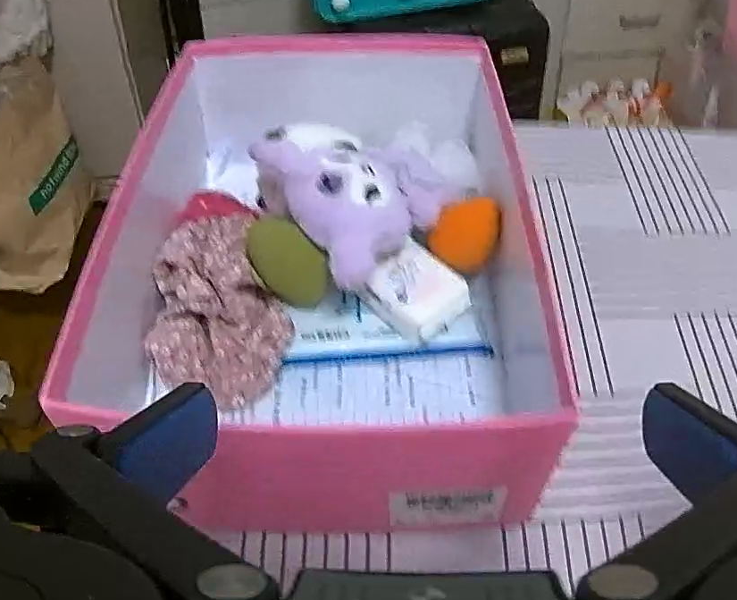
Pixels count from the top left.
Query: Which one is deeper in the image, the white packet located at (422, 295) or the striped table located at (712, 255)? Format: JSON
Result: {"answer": "striped table"}
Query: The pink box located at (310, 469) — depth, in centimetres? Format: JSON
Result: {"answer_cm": 25.2}
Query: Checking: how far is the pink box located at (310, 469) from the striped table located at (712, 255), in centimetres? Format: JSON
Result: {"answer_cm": 33.6}
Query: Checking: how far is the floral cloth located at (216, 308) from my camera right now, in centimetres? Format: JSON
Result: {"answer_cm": 35.5}
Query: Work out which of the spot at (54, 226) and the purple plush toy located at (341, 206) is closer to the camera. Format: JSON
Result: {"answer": "purple plush toy located at (341, 206)"}
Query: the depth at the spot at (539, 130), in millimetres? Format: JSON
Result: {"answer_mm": 531}
